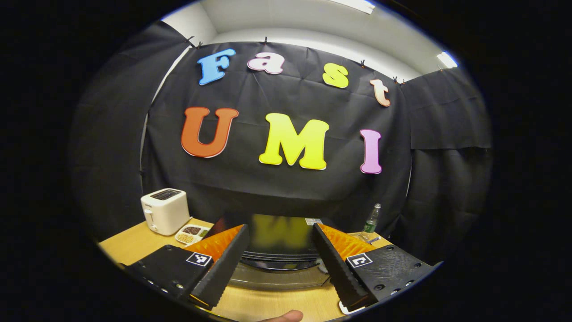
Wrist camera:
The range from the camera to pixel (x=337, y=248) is 0.086 m.
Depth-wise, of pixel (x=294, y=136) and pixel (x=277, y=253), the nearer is pixel (x=277, y=253).
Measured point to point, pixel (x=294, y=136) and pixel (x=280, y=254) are 0.623 m apart.
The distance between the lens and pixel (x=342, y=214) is 0.702 m.
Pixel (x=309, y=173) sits 0.711 m from the camera.
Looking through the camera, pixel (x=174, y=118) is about 0.590 m away.
